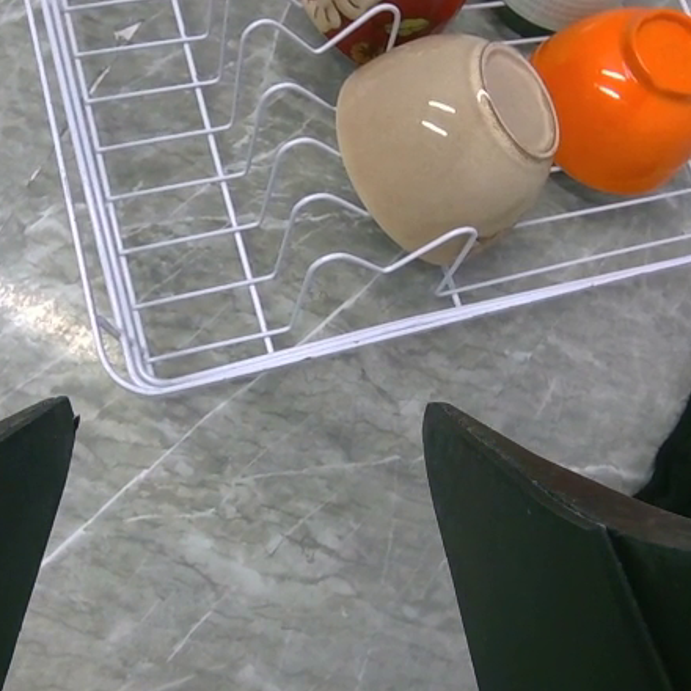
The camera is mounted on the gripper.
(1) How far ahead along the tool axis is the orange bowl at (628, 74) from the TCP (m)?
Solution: 0.244
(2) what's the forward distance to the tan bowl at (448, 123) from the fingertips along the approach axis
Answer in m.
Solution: 0.161
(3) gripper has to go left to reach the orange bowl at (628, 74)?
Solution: No.
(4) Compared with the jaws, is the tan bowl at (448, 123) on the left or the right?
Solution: right
